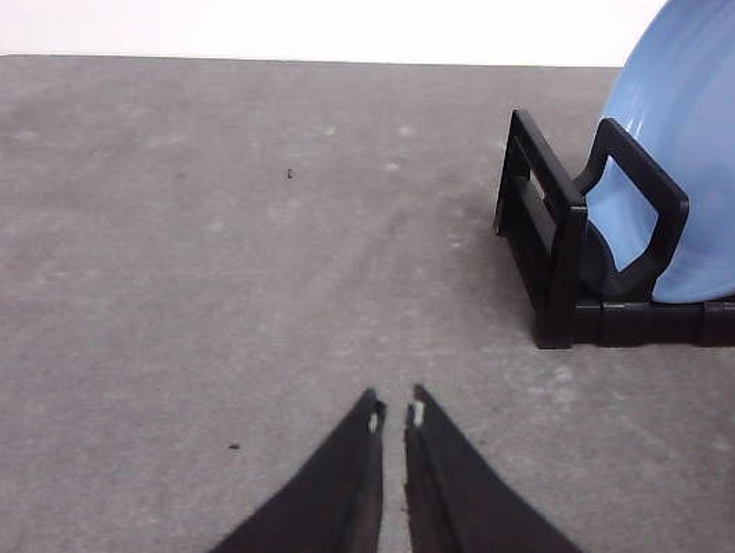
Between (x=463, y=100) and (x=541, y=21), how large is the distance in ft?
0.519

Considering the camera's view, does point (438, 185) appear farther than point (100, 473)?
Yes

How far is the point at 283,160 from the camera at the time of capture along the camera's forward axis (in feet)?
1.593

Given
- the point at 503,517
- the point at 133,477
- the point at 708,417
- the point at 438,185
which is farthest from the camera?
the point at 438,185

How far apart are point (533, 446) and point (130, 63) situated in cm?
59.9

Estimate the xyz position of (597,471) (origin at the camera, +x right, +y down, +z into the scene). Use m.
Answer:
(0.092, 0.078, 0.250)

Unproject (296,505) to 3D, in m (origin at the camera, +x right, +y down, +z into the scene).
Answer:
(-0.009, 0.030, 0.083)

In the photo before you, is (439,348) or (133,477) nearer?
(133,477)

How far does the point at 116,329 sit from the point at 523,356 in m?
0.201

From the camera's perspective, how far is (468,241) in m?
0.392

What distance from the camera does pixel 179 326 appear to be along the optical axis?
0.320 m

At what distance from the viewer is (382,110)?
578 mm

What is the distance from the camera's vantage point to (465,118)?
566mm

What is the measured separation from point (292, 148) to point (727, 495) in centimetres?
37.6

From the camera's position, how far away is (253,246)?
383 mm

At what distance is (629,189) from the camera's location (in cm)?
35.8

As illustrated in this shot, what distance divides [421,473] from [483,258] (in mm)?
293

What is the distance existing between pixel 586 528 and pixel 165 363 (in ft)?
0.634

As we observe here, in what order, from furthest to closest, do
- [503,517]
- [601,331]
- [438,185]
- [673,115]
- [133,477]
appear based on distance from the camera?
[438,185], [673,115], [601,331], [133,477], [503,517]

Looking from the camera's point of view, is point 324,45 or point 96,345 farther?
point 324,45

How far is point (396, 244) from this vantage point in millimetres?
387

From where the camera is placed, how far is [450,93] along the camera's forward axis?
0.620 meters

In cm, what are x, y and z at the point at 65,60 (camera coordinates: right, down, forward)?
(-31.8, -22.8, 67.5)
